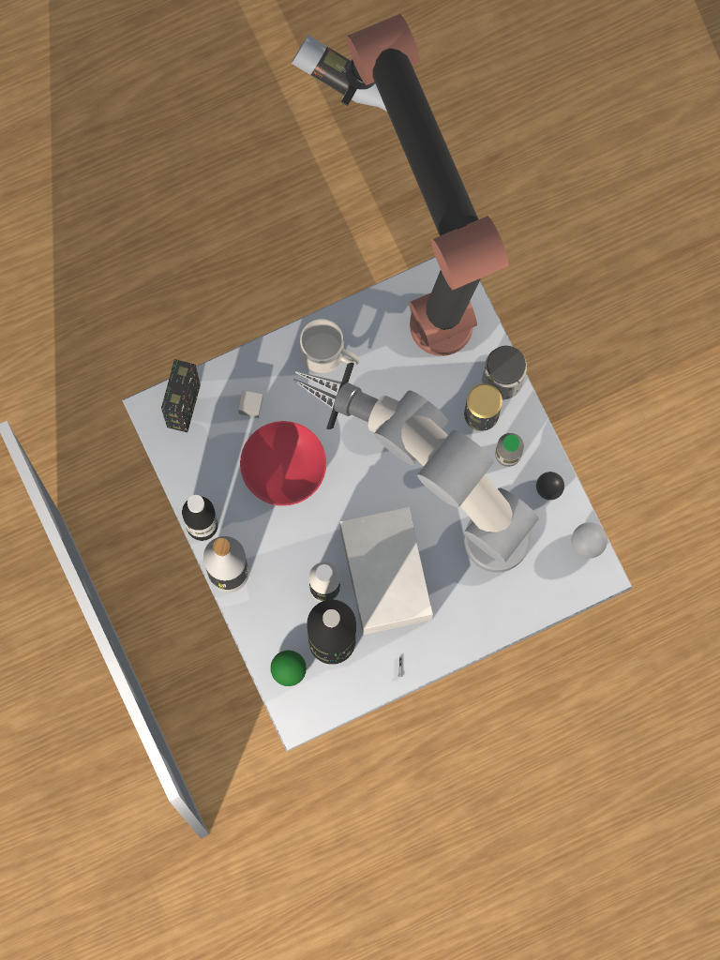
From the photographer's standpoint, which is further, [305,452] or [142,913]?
[142,913]

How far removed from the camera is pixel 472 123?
6314mm

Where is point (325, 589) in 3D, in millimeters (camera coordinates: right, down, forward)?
(-62, 199, 5060)

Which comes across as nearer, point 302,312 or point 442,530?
point 442,530

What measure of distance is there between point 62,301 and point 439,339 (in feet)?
4.37

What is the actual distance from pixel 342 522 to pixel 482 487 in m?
0.34

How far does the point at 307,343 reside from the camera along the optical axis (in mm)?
5281

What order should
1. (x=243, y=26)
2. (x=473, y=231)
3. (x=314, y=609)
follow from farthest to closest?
(x=243, y=26), (x=314, y=609), (x=473, y=231)

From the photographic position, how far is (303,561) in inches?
204.99

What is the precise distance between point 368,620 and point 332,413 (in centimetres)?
38.6

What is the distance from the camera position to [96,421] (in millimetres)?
6179

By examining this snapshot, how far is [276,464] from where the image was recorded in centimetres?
523.7

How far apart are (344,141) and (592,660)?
1304mm

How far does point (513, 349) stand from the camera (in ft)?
16.89

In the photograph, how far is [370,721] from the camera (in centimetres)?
605.7

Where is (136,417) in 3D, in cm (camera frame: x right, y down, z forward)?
(-42.3, -11.8, 525.7)

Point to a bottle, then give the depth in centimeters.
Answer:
(324, 581), 502.9 centimeters

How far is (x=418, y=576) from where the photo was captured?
5119 millimetres
